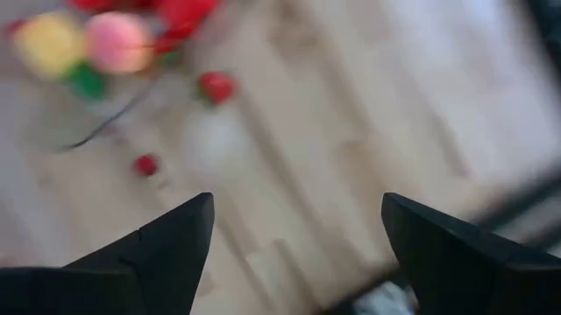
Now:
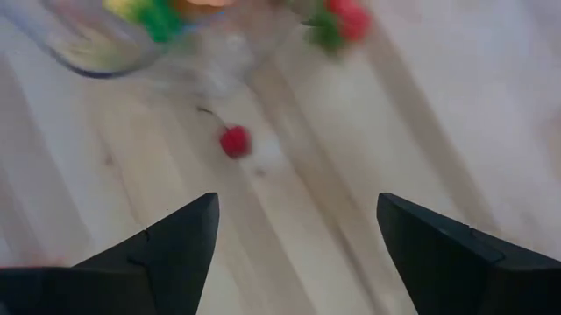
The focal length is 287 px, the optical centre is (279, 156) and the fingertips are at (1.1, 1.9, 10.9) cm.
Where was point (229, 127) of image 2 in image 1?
[143, 154]
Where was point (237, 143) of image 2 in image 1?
[150, 166]
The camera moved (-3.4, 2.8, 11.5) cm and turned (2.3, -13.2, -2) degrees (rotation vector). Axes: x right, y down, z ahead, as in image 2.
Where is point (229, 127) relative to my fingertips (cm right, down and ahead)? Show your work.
Match in image 1: (143, 154)
Lens distortion: small
With the camera's turn undone = (143, 154) rotated by (-2.3, 13.2, 2) degrees = (217, 162)
Shift in y = 162 - 127 = 35 px
Pixels from centre = 162 - 156 = 6 px
Depth = (focal length × move down - pixels from centre × move ahead) / shift = (287 × 2.8 - 6 × 11.5) / 35 = (803.6 - 69) / 35 = 734.6 / 35 = 21.0 cm
Right of the camera = (x - centre x) × depth / focal length = (229 - 279) × 21.0 / 287 = -3.7 cm
Down from the camera = (y - centre y) × depth / focal length = (127 - 156) × 21.0 / 287 = -2.1 cm
Offset = (right, down, depth) - fingertips = (-3.7, -2.1, 21.0) - (1.1, 1.9, 10.9) = (-4.8, -4.0, 10.1) cm
Between the fingers? no
